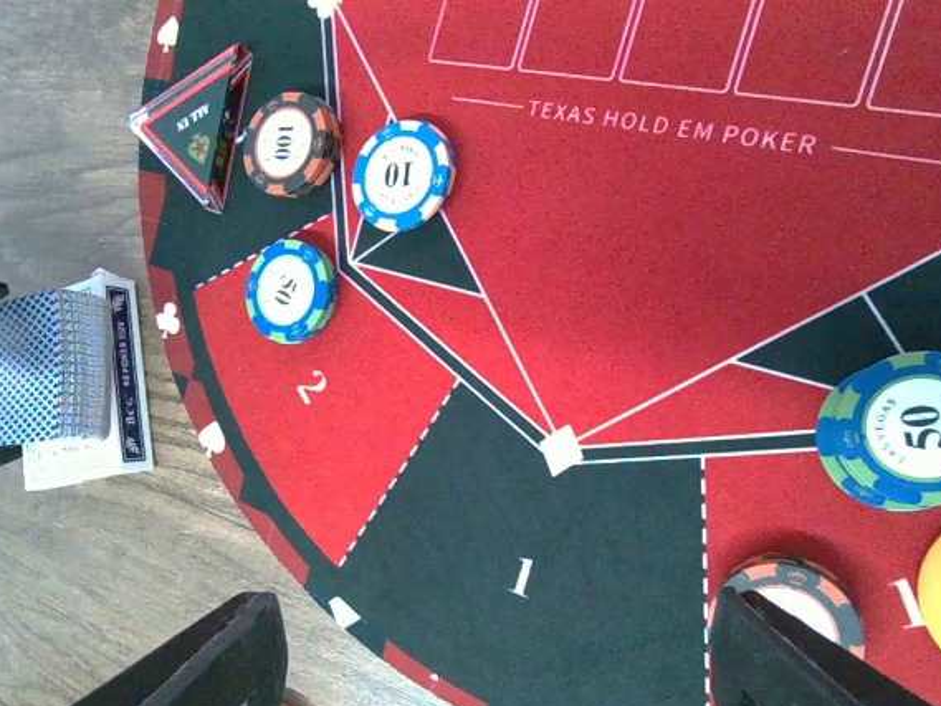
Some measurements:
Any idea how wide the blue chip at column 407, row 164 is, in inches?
1.6 in

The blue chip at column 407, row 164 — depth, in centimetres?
23.1 cm

